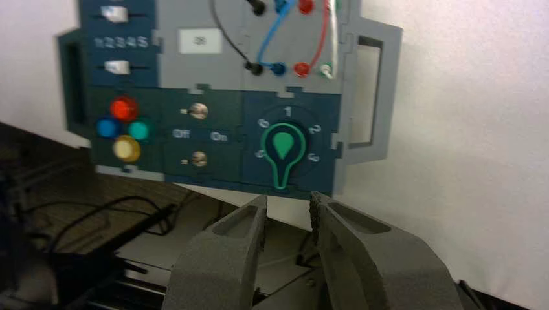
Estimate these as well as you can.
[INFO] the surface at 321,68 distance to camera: 25.6 cm
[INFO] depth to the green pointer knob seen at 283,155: 26.2 cm
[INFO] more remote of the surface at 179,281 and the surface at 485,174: The surface at 485,174
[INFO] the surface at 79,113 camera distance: 35.0 cm
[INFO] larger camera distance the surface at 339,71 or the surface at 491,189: The surface at 491,189
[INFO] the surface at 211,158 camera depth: 30.6 cm
